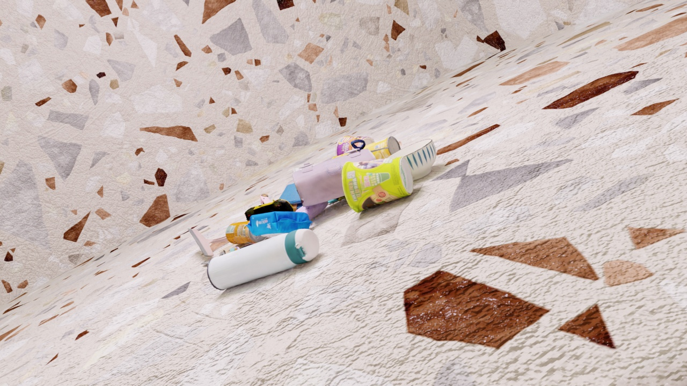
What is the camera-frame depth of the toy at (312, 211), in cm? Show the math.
Edge pixels: (296, 211), (327, 205)
Actual size parallel to the image plane: about 7.8 cm
Size in pixels = sqrt((327 - 296)^2 + (211 - 205)^2) = 32 px
Focal length: about 490 px
Distance from the camera = focal length * actual size / size in pixels = 490 * 7.8 / 32 = 119.4 cm
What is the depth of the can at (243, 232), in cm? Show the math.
Edge pixels: (230, 242), (265, 237)
Actual size parallel to the image plane: about 9.2 cm
Size in pixels = sqrt((265 - 230)^2 + (242 - 237)^2) = 35 px
Distance from the camera = focal length * actual size / size in pixels = 490 * 9.2 / 35 = 128.8 cm
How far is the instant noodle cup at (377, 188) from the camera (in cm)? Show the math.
Edge pixels: (342, 184), (413, 184)
Actual size parallel to the image plane: about 14.6 cm
Size in pixels = 413 - 342 = 71 px
Distance from the camera = focal length * actual size / size in pixels = 490 * 14.6 / 71 = 100.8 cm
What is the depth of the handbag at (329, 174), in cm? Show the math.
Edge pixels: (295, 186), (375, 159)
Actual size parallel to the image plane: about 20.1 cm
Size in pixels = sqrt((375 - 295)^2 + (186 - 159)^2) = 84 px
Distance from the camera = focal length * actual size / size in pixels = 490 * 20.1 / 84 = 117.2 cm
